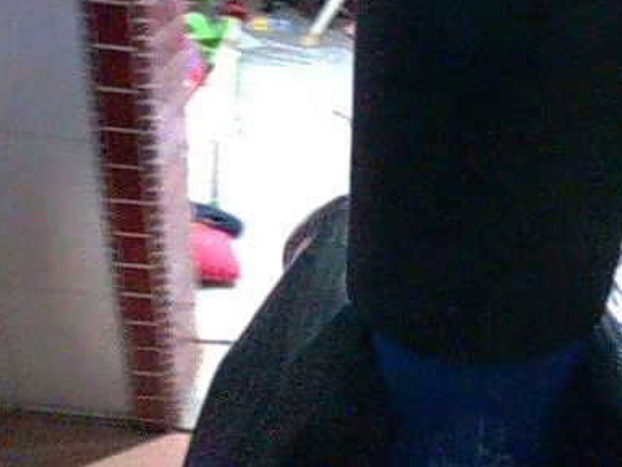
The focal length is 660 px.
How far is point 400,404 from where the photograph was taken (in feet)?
0.21

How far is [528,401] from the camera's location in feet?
0.20

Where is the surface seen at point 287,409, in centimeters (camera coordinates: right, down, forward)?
(-0.2, 1.5, 5.8)

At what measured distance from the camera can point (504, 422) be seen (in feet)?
0.20

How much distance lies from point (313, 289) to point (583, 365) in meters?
0.03

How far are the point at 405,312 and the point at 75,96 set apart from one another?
2.723 feet

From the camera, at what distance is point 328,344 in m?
0.06

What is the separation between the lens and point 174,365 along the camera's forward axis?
106.5 cm

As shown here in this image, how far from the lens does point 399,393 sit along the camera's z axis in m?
0.06

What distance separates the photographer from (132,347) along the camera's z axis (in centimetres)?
104.3

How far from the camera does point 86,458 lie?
42.98 inches

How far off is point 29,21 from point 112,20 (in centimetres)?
9.8

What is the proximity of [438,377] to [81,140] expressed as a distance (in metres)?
0.86

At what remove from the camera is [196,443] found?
0.06m

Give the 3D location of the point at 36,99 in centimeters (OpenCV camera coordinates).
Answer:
(-33.1, -16.4, 83.2)

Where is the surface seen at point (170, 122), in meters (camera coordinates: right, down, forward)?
(-0.190, -0.154, 0.922)
